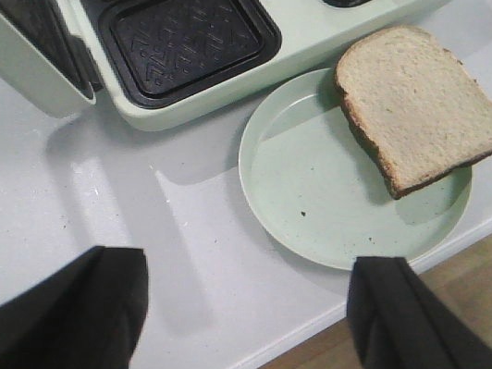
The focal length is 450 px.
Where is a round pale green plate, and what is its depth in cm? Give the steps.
Pixel: (316, 190)
Edge pixels: (251, 117), (433, 246)
Size in pixels = √((433 - 251)² + (246 - 117)²) = 223 px
True size ≈ 17.7 cm
Depth = focal length · true size / size in pixels = 450 · 17.7 / 223 = 35.7 cm
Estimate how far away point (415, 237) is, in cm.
35.3
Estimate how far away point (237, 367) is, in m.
0.327
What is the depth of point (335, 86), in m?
0.390
